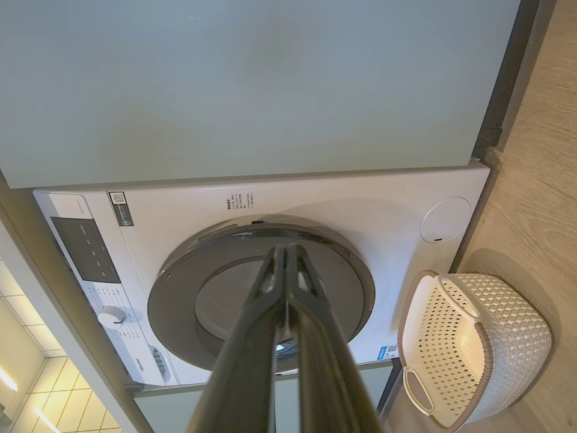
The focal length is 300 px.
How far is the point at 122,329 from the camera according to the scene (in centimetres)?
64.1

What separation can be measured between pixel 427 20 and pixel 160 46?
37.0cm

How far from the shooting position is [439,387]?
643 mm

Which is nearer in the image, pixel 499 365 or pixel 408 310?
pixel 499 365

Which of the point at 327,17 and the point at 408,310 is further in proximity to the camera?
the point at 408,310

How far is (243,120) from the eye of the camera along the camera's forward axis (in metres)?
0.445

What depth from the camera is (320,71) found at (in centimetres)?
42.6

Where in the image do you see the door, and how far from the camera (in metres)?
(183, 300), 0.615 metres

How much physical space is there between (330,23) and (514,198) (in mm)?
459

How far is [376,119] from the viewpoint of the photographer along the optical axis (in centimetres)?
47.4

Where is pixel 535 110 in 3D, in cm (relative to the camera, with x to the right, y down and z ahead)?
(42.6, -18.4, 49.1)

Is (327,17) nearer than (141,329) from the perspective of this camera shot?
Yes

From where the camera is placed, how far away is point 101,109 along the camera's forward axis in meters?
0.402

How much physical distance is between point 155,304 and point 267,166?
1.154ft

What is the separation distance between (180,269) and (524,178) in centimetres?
64.5

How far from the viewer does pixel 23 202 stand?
46.2 cm

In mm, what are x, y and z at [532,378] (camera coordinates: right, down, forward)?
(421, 279, 486)

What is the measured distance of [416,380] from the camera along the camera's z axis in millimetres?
664
